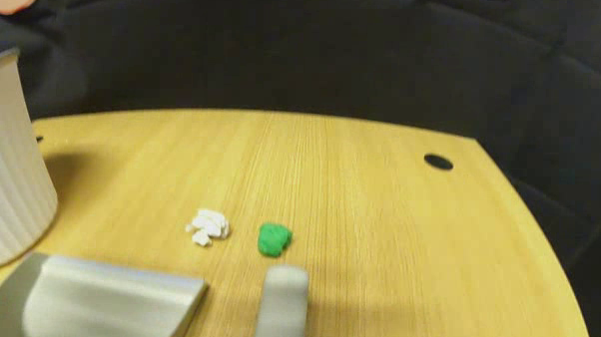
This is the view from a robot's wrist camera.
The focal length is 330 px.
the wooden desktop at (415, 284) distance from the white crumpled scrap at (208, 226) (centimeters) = 20.5
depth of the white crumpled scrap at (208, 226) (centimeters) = 29.0
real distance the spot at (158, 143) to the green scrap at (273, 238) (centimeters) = 28.4
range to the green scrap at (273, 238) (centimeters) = 27.3
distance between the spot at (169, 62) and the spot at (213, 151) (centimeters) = 24.0
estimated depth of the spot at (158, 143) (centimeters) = 44.9
